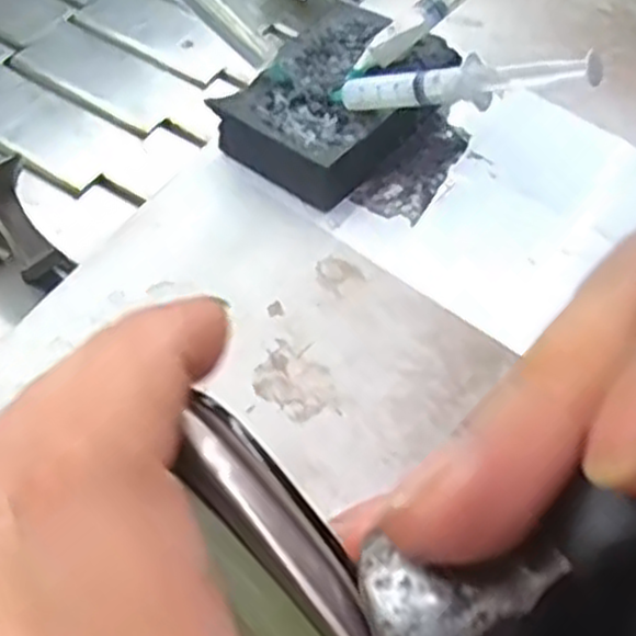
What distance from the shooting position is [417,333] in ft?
1.372

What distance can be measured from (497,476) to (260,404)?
28.5 centimetres

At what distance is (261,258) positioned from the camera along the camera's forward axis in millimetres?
437

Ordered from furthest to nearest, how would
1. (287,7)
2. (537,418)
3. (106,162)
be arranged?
(287,7)
(106,162)
(537,418)

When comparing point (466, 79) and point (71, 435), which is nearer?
point (71, 435)

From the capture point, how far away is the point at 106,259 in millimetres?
433

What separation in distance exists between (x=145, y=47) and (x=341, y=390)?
13.34 inches

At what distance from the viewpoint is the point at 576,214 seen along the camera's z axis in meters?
0.466

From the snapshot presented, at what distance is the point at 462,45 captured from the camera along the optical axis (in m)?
0.553

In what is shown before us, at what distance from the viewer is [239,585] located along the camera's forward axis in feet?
0.402

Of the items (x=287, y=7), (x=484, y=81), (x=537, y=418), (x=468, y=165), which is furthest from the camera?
(x=287, y=7)

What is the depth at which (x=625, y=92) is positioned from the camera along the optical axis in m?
0.531

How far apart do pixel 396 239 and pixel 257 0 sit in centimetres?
30.9

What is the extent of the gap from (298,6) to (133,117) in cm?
18.2

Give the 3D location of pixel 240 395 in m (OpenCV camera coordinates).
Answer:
(-0.035, 0.035, 0.388)

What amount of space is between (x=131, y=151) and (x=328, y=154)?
0.172 m

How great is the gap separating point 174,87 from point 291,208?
0.183m

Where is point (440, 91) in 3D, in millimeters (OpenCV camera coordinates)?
(59, -110, 411)

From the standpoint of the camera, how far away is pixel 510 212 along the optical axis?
471mm

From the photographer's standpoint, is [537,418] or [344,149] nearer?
[537,418]

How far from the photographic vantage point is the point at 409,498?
4.28 inches

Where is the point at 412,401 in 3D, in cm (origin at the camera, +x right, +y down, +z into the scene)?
(4.4, 3.9, 39.4)

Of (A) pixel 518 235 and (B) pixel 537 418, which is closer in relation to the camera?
(B) pixel 537 418
